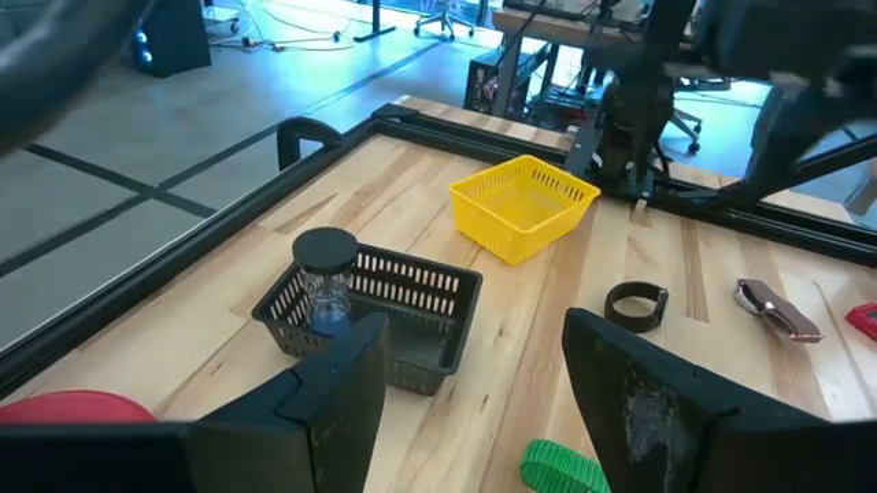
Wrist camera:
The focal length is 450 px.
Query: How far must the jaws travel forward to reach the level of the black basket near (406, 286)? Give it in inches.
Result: About 10.6 in, forward only.
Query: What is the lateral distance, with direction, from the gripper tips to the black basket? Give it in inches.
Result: Approximately 1.7 in left.
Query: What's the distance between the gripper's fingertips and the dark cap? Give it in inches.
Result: The dark cap is 9.0 in away.
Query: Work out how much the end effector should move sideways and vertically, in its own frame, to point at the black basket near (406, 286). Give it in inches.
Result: Move 1.7 in left and 4.4 in down.
